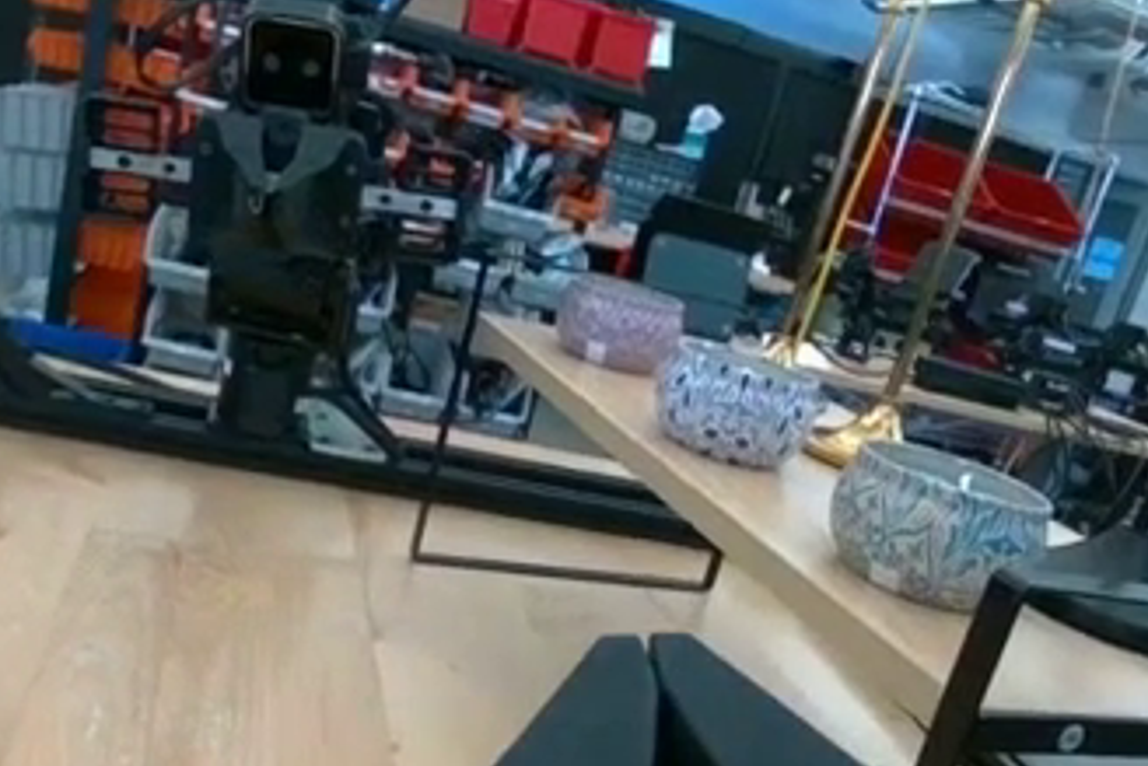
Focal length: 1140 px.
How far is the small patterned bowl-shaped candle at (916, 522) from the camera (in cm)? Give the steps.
Physical span: about 5.6 cm
Opposite edges: (833, 495), (1026, 559)
Span in the image = sqrt((1026 - 833)^2 + (559 - 495)^2) = 203 px
Distance = focal length * physical span / span in the image = 1140 * 5.6 / 203 = 31.4 cm
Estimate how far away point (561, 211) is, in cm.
233.4
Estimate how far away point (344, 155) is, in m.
0.518
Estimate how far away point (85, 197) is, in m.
2.483
